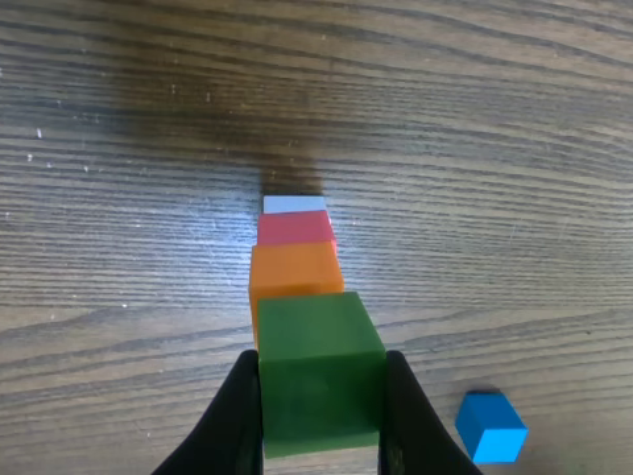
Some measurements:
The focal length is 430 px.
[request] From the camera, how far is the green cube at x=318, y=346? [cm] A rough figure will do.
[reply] 9 centimeters.
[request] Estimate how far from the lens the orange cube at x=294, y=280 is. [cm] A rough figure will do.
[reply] 12 centimeters.
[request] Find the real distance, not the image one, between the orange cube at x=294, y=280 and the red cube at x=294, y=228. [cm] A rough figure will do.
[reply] 4 centimeters.
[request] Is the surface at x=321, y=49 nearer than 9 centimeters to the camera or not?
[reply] No.
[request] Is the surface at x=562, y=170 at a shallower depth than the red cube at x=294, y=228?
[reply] No.
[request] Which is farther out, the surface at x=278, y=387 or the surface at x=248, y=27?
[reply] The surface at x=248, y=27.
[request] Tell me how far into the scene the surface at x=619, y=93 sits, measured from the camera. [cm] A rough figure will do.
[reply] 18 centimeters.
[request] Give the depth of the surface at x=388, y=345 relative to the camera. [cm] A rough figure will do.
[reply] 23 centimeters.
